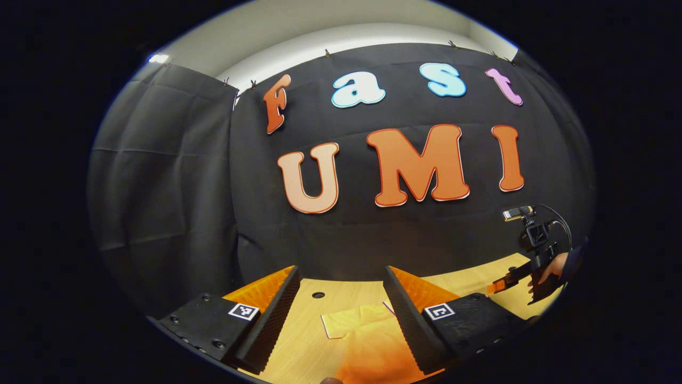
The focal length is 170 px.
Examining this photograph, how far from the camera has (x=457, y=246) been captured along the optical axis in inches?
22.91

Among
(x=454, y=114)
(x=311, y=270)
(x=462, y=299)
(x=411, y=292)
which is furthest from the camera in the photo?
(x=311, y=270)

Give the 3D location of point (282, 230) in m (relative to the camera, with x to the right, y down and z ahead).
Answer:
(-0.292, 0.201, 0.810)

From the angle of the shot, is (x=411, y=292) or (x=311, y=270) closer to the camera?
(x=411, y=292)

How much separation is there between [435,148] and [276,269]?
3.437 feet

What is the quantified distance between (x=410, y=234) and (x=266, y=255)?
0.770 meters

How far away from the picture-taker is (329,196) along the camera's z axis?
0.715 metres

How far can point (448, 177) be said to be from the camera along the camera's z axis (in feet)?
1.867

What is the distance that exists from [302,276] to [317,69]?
50.44 inches

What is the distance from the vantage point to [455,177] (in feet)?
1.836

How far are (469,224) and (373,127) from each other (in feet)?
2.028

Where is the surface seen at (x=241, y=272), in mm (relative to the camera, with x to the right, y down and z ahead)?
(-593, 523, 801)

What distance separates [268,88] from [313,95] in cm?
38.0

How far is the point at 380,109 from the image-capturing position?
2.041 feet

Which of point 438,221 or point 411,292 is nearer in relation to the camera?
point 411,292

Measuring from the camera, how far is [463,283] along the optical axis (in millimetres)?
477

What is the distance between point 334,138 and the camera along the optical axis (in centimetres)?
69.0

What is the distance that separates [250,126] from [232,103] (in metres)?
0.432

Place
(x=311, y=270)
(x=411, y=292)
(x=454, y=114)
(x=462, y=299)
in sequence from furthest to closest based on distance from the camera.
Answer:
(x=311, y=270) > (x=454, y=114) > (x=411, y=292) > (x=462, y=299)

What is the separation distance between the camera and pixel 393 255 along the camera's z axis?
66.5 cm

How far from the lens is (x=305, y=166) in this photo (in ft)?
2.427

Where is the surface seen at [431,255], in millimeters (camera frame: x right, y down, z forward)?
(395, 295, 618)

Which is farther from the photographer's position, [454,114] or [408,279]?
[454,114]
